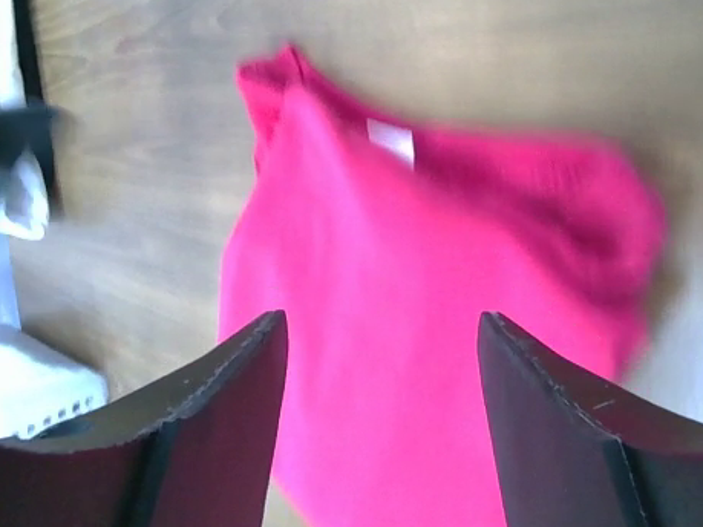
Work out how far the surface at 138,77 is from the camera's viewpoint.
1. 20.0 centimeters
2. 203.6 centimeters
3. 43.3 centimeters
4. 93.9 centimeters
Answer: 3.
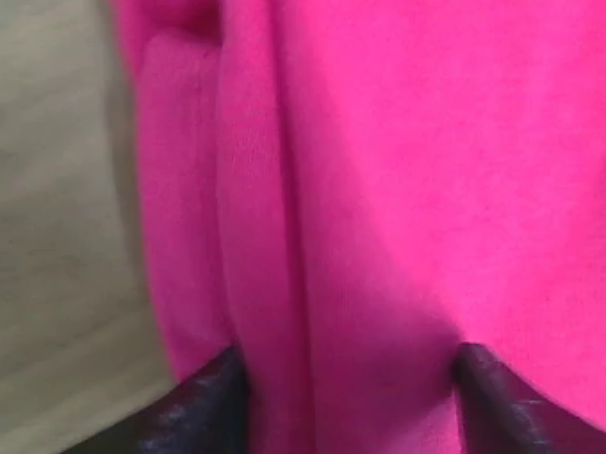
Work out how far the surface at 184,118 is from the camera's viewpoint.
1. 12.9 centimeters
2. 8.6 centimeters
Answer: 1.
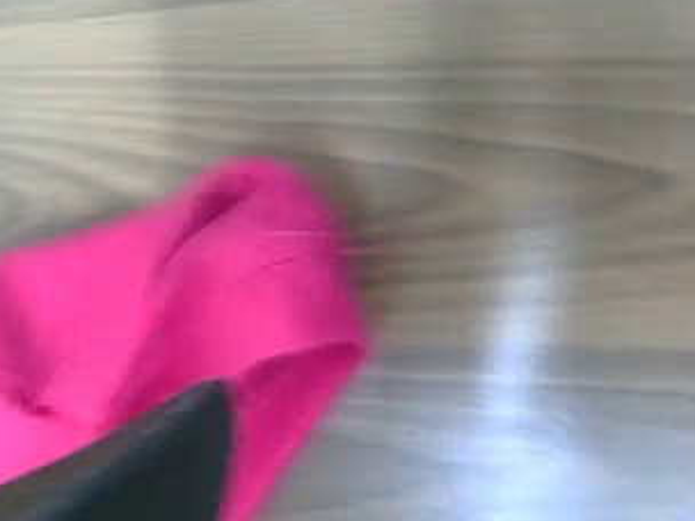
Work out how far the surface at 506,273 is from the camera's viewpoint.
1. 2.3 centimeters
2. 19.3 centimeters
3. 9.5 centimeters
4. 4.7 centimeters
Answer: 2.
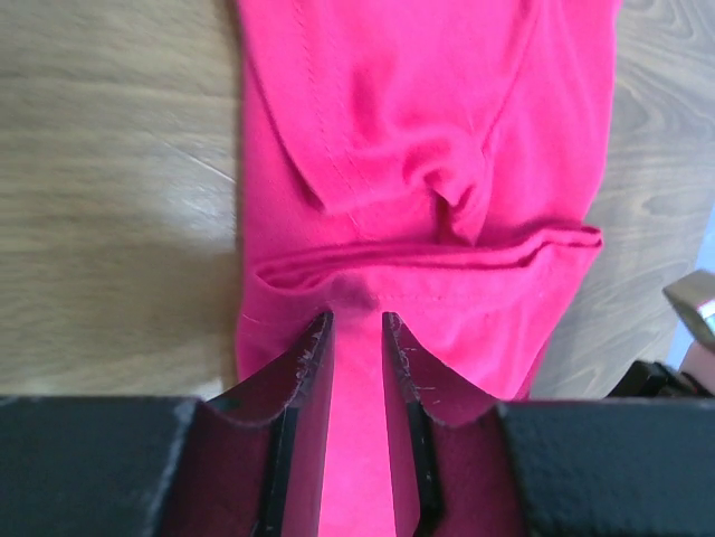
Work out how far the surface at 78,95 is from the camera's viewpoint.
1. 6.6 centimeters
2. 9.5 centimeters
Answer: 2.
